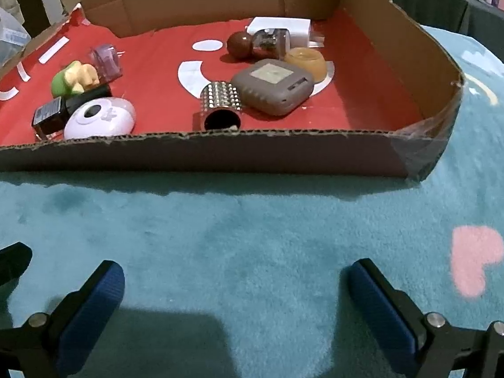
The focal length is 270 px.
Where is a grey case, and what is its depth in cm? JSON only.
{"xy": [272, 86], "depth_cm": 16.4}
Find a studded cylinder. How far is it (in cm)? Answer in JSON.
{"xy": [221, 104], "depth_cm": 15.1}
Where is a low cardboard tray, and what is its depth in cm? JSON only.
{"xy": [190, 155], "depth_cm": 13.1}
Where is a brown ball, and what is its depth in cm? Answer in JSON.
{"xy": [239, 44], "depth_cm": 21.6}
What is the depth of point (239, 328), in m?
0.100
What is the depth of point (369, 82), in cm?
17.2
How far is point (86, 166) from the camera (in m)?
0.154
